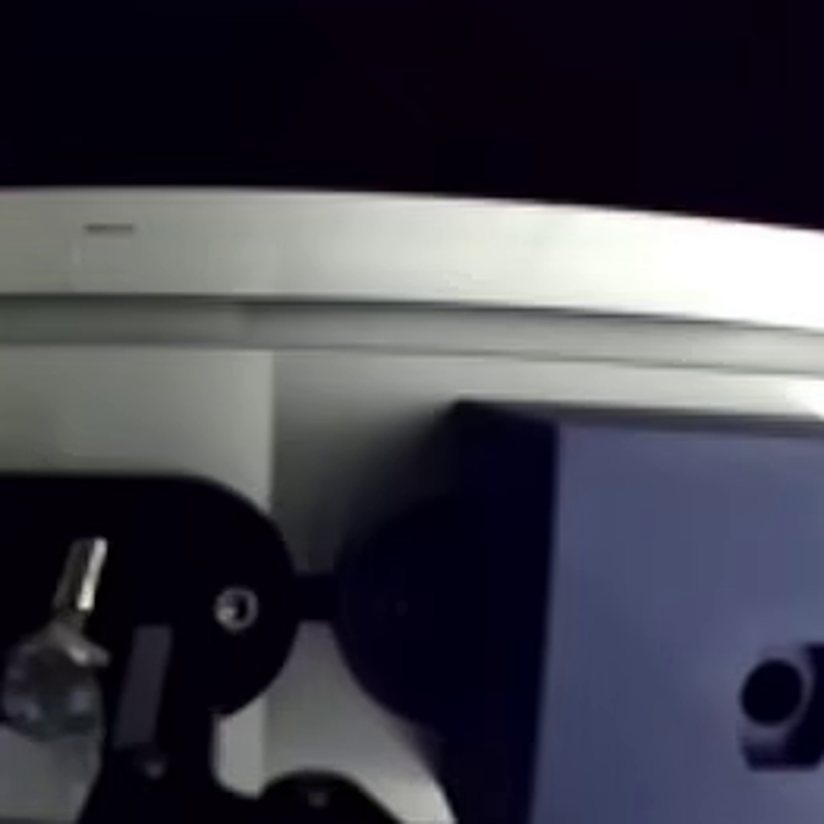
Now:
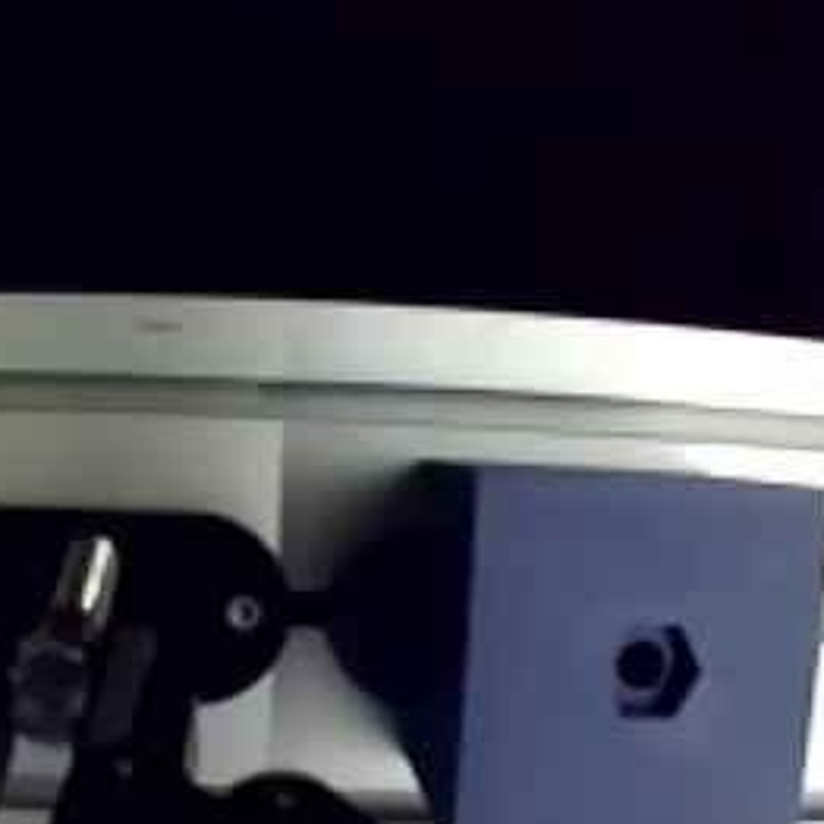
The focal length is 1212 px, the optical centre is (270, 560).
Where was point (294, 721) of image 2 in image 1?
[294, 743]
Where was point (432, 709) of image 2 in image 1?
[484, 738]
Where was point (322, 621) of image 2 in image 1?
[328, 614]
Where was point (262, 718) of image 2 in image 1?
[256, 739]
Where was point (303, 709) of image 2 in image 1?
[307, 727]
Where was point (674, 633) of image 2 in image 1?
[821, 652]
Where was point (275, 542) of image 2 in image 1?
[270, 512]
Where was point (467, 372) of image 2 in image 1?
[516, 285]
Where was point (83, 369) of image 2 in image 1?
[10, 290]
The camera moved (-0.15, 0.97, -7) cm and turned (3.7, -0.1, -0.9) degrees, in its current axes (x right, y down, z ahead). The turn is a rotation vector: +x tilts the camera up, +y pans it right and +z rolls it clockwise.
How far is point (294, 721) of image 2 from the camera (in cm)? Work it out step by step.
In image 1: (294, 743)
Lens distortion: small
Without the rotation = (294, 743) rotated by (-3.7, 0.1, 0.9) degrees = (293, 824)
Shift in y = 824 - 721 = 103 px
Pixels from centre = 824 - 560 = 264 px
Depth = (focal length * move down - pixels from centre * move ahead) / shift = (1212 * 0.97 - 264 * (-7)) / 103 = (1175.64 - (-1848)) / 103 = 3023.64 / 103 = 29.4 cm
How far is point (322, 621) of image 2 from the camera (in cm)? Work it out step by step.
In image 1: (328, 614)
Lens distortion: small
Without the rotation = (328, 614) rotated by (-3.7, 0.1, 0.9) degrees = (329, 694)
Shift in y = 694 - 621 = 73 px
Pixels from centre = 694 - 560 = 134 px
Depth = (focal length * move down - pixels from centre * move ahead) / shift = (1212 * 0.97 - 134 * (-7)) / 73 = (1175.64 - (-938)) / 73 = 2113.64 / 73 = 29.0 cm
